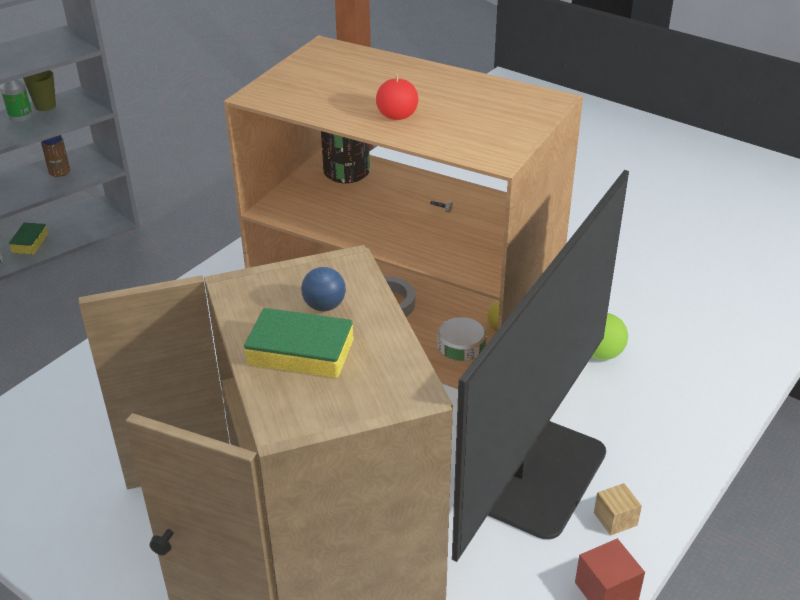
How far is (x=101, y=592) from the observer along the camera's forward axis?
55.45 inches

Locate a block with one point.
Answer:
[617,509]

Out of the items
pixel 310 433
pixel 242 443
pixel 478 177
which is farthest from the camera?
pixel 478 177

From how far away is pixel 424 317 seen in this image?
1862mm

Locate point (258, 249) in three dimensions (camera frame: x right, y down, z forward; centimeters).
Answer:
(-25.3, -9.0, 182.5)

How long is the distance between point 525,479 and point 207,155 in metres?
2.395

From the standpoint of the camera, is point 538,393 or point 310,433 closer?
point 310,433

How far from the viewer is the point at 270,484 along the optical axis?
1.142m

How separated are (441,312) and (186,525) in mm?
760

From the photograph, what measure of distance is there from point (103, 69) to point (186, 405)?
5.761ft

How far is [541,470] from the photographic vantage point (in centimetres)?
156.4

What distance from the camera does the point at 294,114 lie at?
1576 millimetres

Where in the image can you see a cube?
(609,573)

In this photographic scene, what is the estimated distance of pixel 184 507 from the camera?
47.85 inches

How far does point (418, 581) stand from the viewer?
134.4cm

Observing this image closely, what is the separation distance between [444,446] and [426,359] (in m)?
0.108

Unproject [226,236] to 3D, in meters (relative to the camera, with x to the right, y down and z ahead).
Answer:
(-0.550, -0.201, 3.239)

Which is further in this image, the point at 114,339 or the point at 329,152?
the point at 329,152

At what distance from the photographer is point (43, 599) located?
4.594 feet
